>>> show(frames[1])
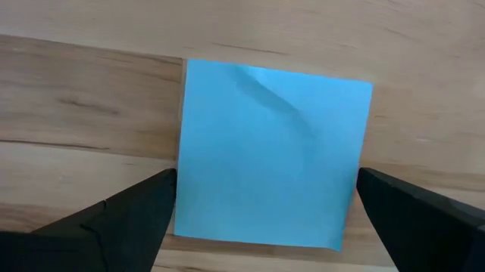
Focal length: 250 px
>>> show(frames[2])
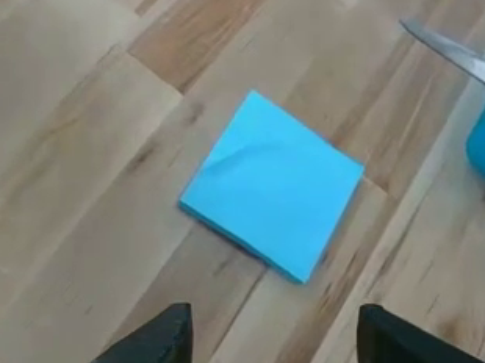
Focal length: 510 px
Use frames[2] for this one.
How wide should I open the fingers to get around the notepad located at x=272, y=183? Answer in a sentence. A grasp on the notepad located at x=272, y=183 requires a jaw opening of about 0.077 metres.
